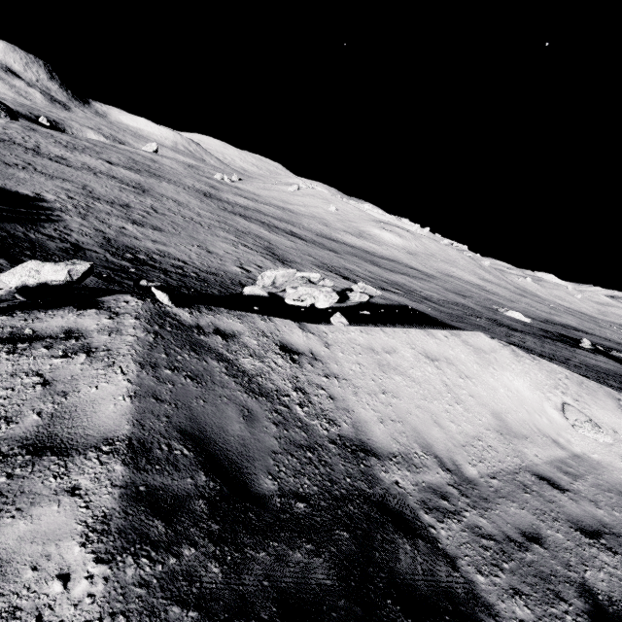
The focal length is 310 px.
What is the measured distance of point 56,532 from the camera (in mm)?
2291

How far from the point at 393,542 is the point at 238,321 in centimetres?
437

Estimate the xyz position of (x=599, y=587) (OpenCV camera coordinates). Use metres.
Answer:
(3.85, 3.70, 4.16)

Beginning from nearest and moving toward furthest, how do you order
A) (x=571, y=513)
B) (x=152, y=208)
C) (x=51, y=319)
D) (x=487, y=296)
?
(x=51, y=319) → (x=571, y=513) → (x=152, y=208) → (x=487, y=296)

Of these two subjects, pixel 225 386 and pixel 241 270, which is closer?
pixel 225 386

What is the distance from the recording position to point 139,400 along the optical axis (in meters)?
3.58

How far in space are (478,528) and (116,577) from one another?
4.66 m

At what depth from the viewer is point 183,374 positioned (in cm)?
437

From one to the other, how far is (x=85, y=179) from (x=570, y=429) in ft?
175

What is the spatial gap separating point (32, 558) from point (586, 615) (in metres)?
5.80

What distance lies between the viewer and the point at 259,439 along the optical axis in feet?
13.4

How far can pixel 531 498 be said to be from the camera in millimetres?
5484

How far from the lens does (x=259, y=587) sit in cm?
251

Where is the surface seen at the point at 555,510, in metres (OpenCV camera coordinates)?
(4.21, 3.44, 5.35)

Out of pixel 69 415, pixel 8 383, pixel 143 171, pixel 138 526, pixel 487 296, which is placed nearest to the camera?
pixel 138 526

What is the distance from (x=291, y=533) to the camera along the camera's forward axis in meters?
3.12

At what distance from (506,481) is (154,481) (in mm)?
6012

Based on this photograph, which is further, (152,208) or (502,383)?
(152,208)

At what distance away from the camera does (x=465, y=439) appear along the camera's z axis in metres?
6.29

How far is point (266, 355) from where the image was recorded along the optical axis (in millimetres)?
5840

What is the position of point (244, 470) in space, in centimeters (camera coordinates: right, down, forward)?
(-75, 181, 353)

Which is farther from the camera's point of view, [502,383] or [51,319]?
[502,383]

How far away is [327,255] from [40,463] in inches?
2009
